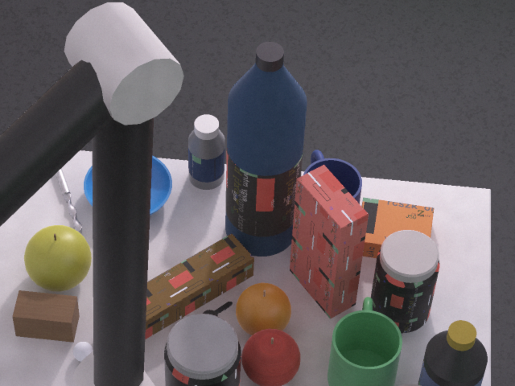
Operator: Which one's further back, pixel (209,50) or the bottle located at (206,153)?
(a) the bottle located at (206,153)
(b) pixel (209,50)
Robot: b
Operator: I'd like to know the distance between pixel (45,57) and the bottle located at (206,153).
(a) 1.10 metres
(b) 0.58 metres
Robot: a
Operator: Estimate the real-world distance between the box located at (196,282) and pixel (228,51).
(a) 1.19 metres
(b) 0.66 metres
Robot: a
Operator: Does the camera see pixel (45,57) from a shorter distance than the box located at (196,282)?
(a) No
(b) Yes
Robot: a
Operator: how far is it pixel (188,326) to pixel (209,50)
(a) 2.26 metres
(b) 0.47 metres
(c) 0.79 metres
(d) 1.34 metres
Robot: d
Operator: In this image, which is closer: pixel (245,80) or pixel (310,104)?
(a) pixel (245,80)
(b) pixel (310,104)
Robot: a
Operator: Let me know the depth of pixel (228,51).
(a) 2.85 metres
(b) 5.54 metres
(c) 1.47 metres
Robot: a
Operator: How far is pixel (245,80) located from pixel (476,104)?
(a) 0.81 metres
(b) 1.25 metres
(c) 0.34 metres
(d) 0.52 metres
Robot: b
